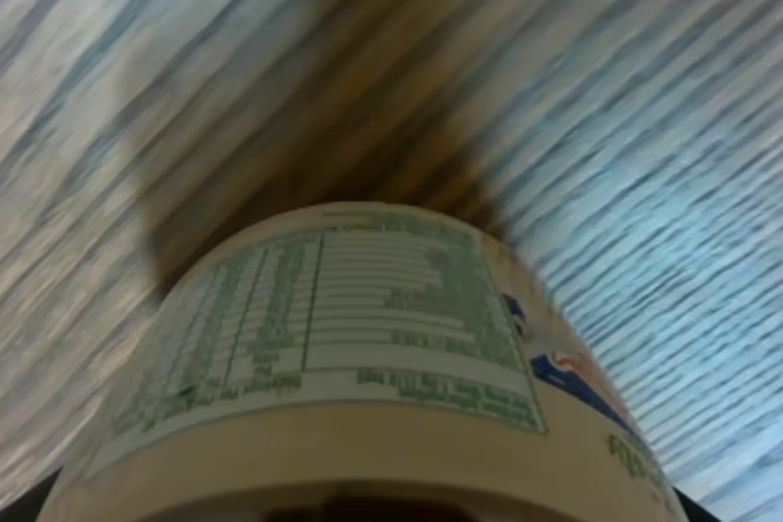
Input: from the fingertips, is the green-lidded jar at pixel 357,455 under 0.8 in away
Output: No
